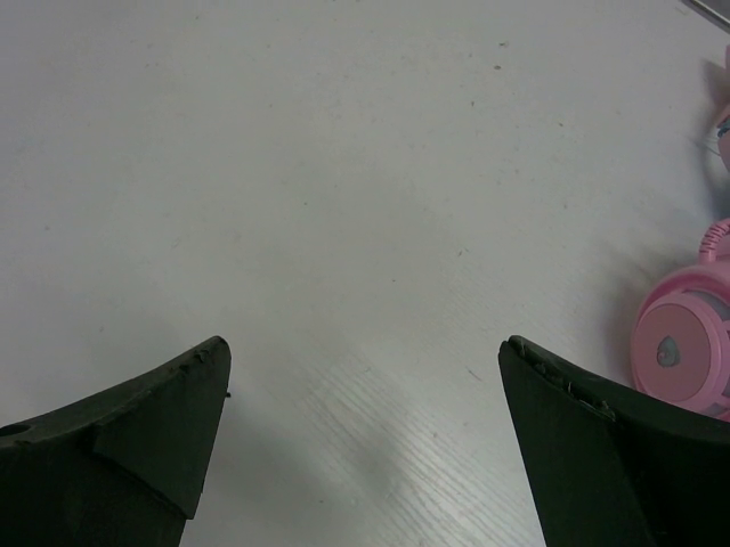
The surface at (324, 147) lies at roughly 31.9 cm from the camera.
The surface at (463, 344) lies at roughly 28.3 cm from the camera.
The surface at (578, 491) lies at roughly 9.5 cm from the camera.
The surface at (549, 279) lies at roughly 30.6 cm from the camera.
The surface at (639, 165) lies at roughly 35.1 cm from the camera.
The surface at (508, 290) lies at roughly 30.0 cm from the camera.
